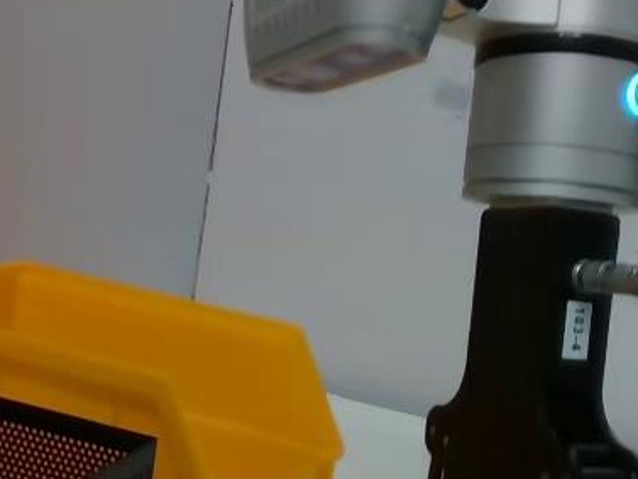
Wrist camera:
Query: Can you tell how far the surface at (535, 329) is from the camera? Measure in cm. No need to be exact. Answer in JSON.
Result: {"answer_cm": 33}
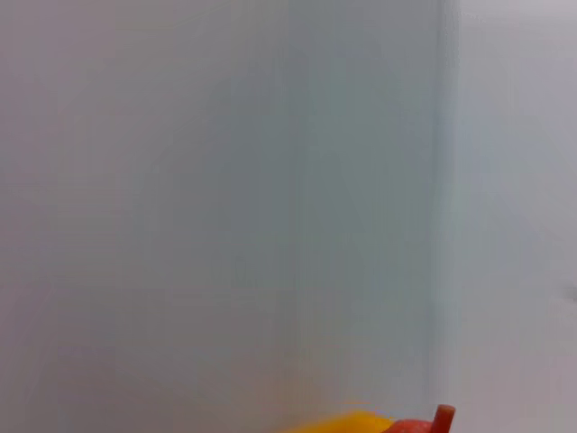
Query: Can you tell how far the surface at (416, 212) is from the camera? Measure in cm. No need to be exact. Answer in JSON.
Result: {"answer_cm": 83}
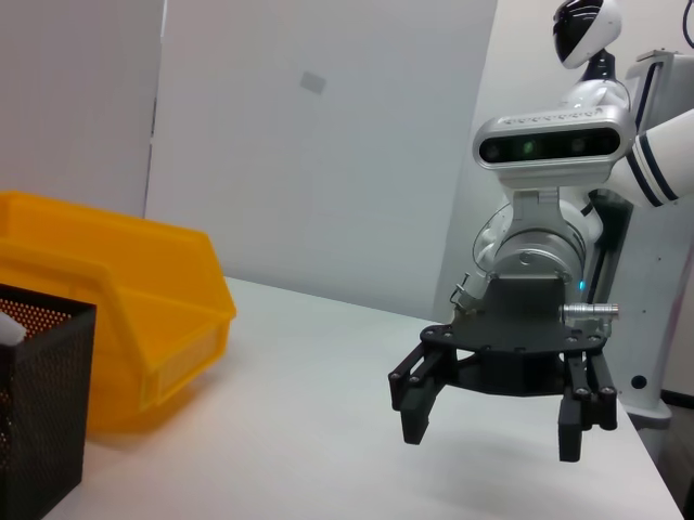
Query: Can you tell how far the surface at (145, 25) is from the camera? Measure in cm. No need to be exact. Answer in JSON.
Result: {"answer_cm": 78}
